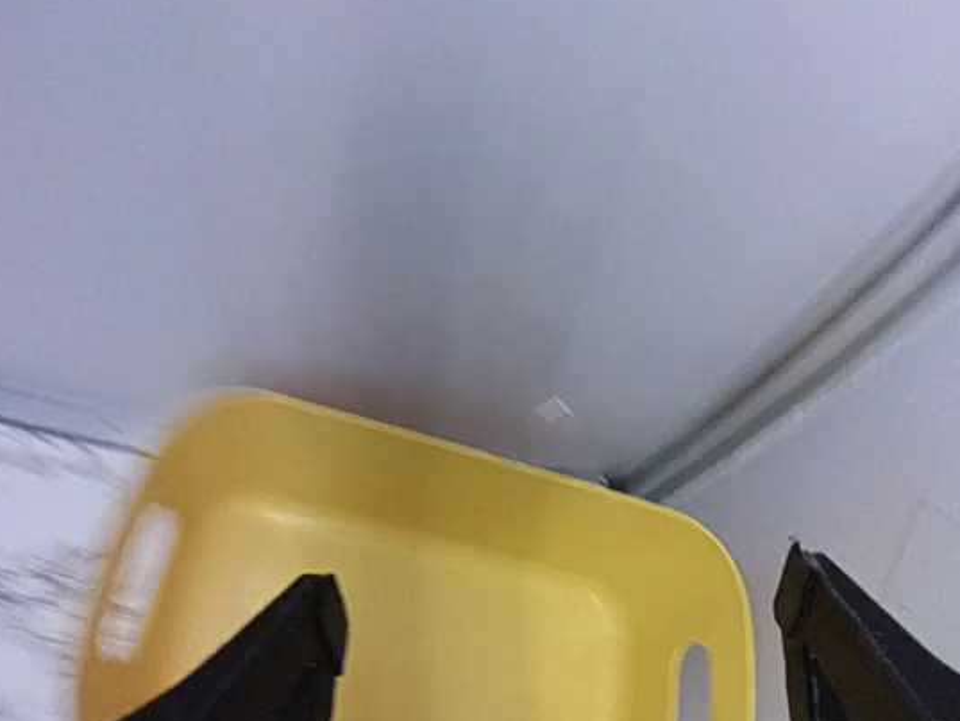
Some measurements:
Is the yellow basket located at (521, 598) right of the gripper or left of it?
left
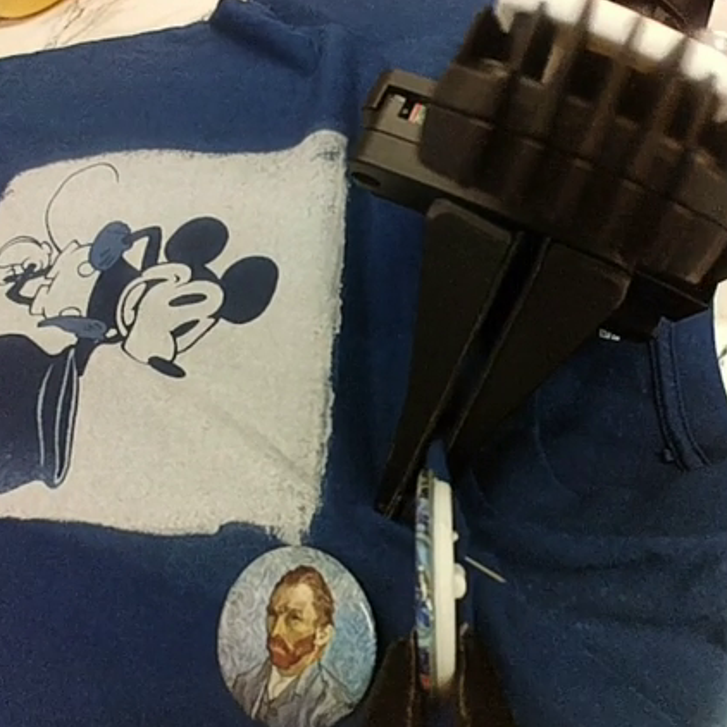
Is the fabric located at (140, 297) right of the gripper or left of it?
left
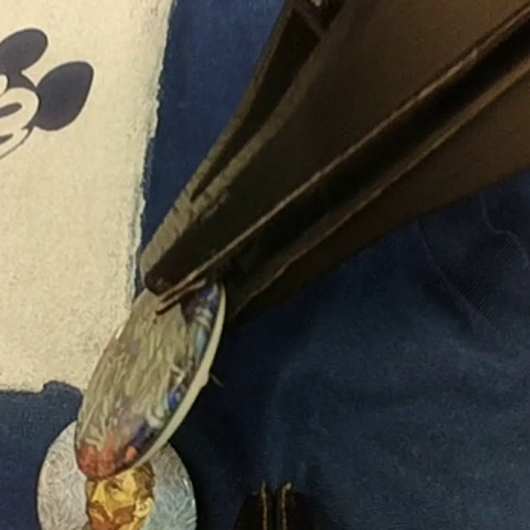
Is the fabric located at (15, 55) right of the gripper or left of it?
left
